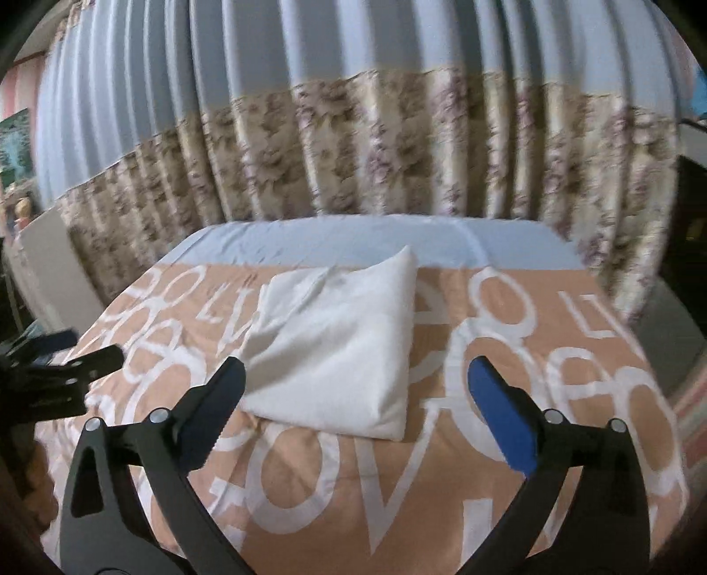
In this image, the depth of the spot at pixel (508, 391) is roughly 3.2 in.
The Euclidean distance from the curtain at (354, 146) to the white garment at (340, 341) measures 29.5 in.
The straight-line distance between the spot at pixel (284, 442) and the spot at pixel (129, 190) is 58.0 in.
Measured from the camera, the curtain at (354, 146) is 32.6 in away.
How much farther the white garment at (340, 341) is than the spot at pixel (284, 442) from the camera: 2.1 in.
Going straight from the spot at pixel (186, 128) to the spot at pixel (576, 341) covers 47.4 in.
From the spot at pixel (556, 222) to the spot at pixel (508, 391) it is 33.3 in.
